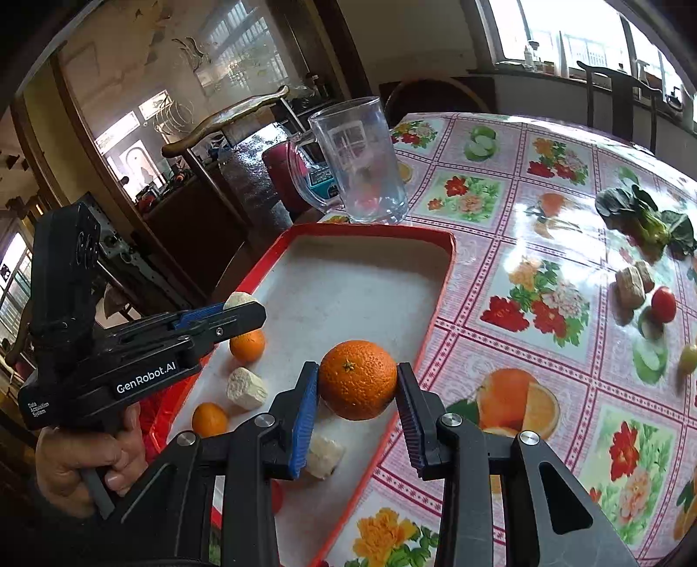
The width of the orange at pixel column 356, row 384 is 33mm.
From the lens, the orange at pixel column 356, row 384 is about 104mm away.
